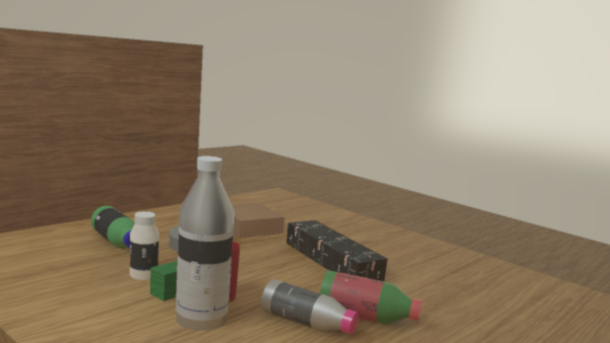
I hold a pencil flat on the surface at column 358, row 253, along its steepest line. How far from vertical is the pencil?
90 deg.
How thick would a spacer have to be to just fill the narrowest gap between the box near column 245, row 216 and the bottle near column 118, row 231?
7.6 in.
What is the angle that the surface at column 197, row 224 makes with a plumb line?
0 deg.
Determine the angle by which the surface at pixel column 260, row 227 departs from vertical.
0 deg.
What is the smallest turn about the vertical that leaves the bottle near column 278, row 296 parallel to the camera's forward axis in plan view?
63 deg.
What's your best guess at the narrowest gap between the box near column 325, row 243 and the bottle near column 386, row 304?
2.8 in.
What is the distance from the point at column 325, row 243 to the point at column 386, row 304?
9.2 in.
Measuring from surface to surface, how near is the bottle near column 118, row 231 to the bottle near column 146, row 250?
2.3 in.
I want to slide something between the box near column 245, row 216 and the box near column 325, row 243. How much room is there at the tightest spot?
2.1 in.
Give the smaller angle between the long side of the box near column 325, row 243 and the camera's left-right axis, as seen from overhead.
57 deg.
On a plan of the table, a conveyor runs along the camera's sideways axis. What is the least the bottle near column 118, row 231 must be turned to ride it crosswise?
42 deg.
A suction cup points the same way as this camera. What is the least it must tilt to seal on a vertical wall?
12 deg.
